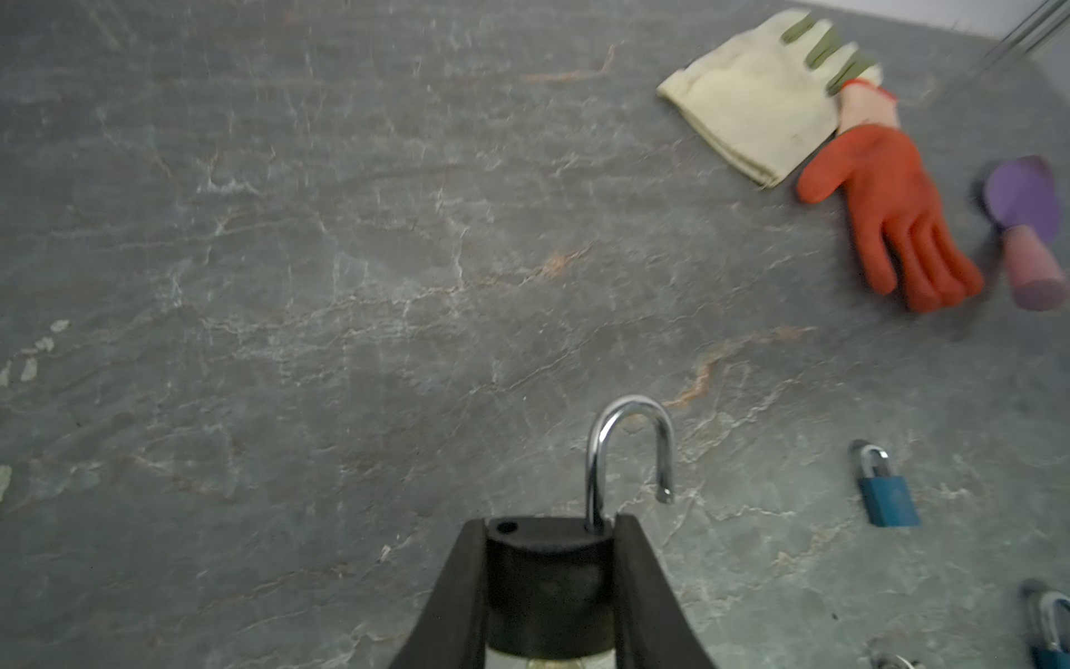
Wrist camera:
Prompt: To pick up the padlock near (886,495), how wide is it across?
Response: Around 25 millimetres, I'd say.

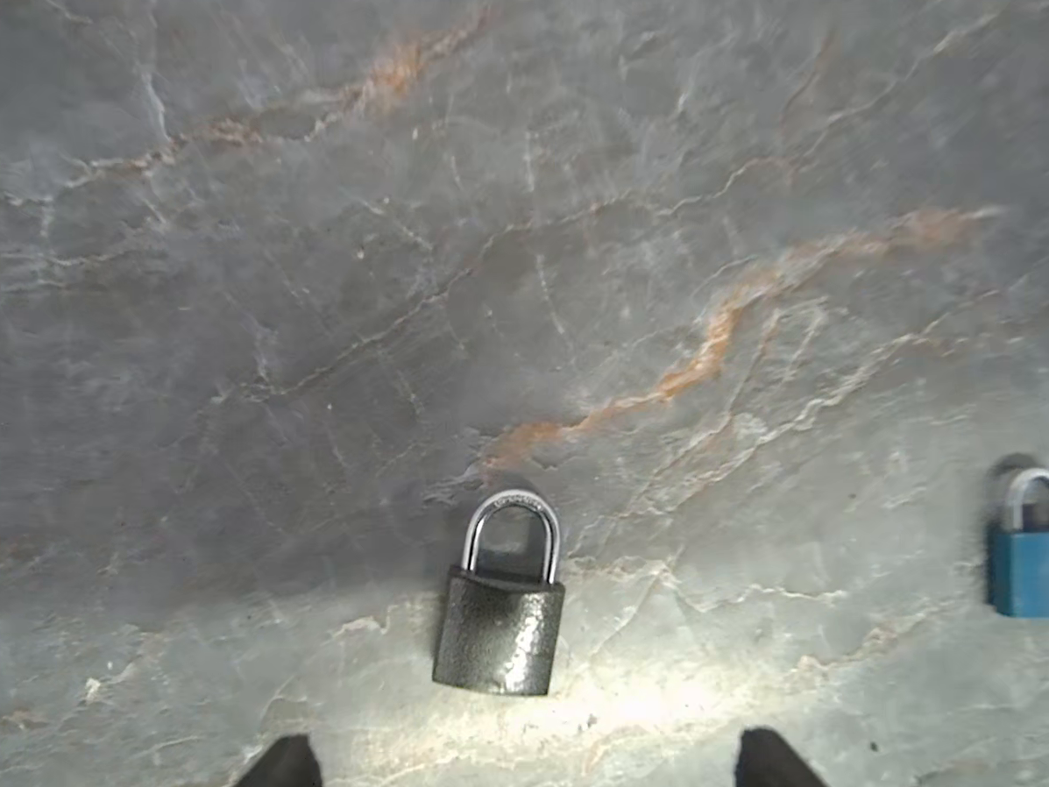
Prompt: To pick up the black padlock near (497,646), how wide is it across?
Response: Around 31 millimetres, I'd say.

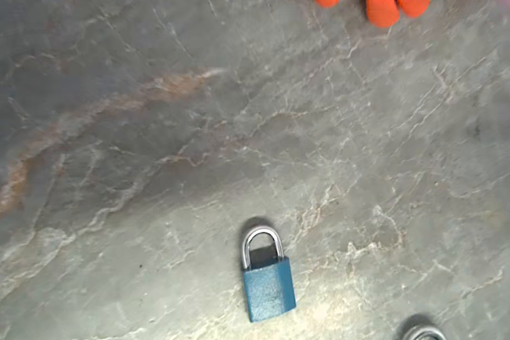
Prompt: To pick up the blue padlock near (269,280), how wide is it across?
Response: Around 23 millimetres, I'd say.

